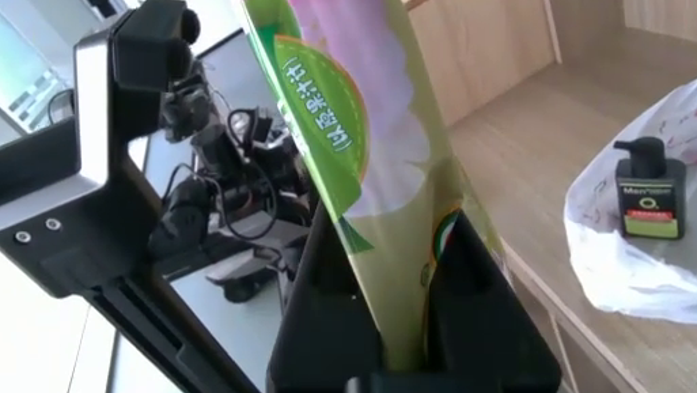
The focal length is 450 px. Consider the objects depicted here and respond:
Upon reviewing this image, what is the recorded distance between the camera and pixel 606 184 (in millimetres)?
545

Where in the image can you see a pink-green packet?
(356, 144)

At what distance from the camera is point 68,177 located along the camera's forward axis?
245 millimetres

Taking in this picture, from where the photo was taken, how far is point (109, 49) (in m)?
0.198

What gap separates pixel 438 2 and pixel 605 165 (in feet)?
1.288

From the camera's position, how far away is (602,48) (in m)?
0.853

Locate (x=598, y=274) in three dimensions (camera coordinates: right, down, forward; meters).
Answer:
(0.248, 0.077, 0.444)

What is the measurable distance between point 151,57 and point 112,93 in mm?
36

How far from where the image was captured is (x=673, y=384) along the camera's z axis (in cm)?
42.8

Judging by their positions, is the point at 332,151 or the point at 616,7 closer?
the point at 332,151

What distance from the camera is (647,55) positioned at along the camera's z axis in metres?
0.785

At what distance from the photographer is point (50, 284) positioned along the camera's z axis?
273mm

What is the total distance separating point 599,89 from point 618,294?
0.475 m

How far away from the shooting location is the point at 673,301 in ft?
1.394

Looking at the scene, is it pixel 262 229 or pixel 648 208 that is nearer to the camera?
pixel 648 208

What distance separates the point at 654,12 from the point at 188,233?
2.871ft

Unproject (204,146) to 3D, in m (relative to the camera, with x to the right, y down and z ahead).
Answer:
(-0.195, -0.068, 0.587)

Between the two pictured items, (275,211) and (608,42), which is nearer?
(275,211)
